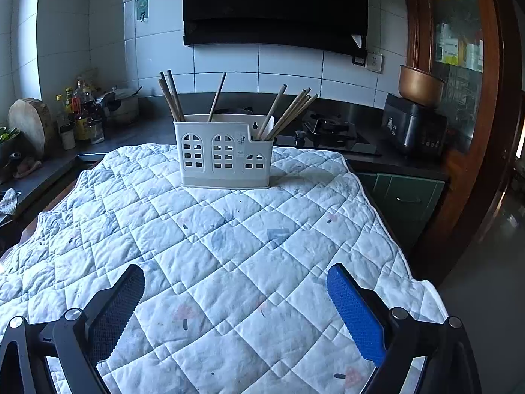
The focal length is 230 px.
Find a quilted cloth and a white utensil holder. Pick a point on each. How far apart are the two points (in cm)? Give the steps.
Quilted cloth: at (235, 338), depth ≈ 22.4 cm
White utensil holder: at (221, 154), depth ≈ 44.1 cm
Difference across the image ≈ 24.5 cm
Depth difference = 44.1 - 22.4 = 21.7 cm
Distance = √(difference across the image² + depth difference²) = √(24.5² + 21.7²) = 32.7 cm
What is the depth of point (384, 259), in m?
0.305
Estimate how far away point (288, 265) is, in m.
0.313
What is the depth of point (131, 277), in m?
0.095
